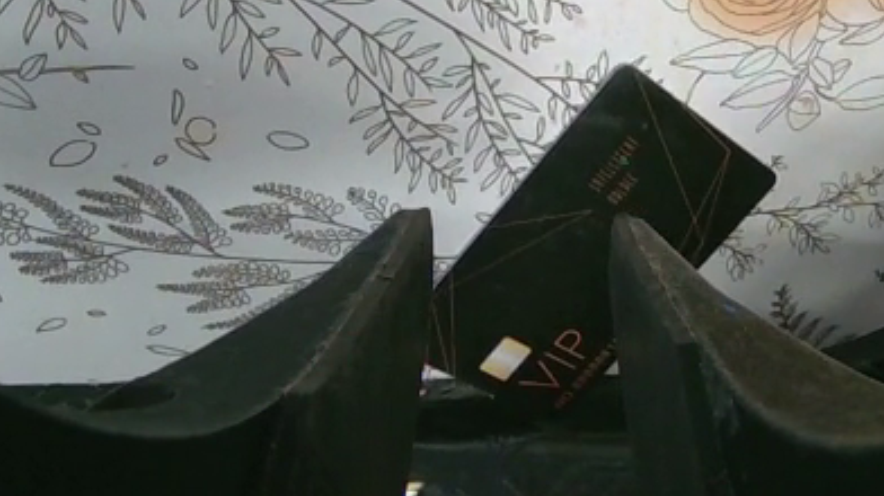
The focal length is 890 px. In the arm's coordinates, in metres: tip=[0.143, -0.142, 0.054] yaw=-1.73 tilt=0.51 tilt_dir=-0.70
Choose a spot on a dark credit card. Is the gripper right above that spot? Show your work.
Dark credit card: at (524, 300)
Going straight down, the gripper lands at: (465, 129)
Error right in the picture ≈ 0.014 m
Error up in the picture ≈ -0.046 m
Picture right, in the arm's axes = (cos(yaw), sin(yaw)) = (cos(-1.73), sin(-1.73)) = (-0.159, -0.987)
Picture up, in the arm's axes = (-sin(yaw), cos(yaw)) = (0.987, -0.159)
Move = error right × picture right + error up × picture up = 0.014 × (-0.159, -0.987) + (-0.046) × (0.987, -0.159) = (-0.048, -0.007) m
Goal = tip + move = (0.143, -0.142) + (-0.048, -0.007) = (0.095, -0.149) m
Length of the move = √((-0.048)² + (-0.007)²) = 0.049 m
Lined up (within 0.02 m)? 0.049 ≥ 0.02, so no
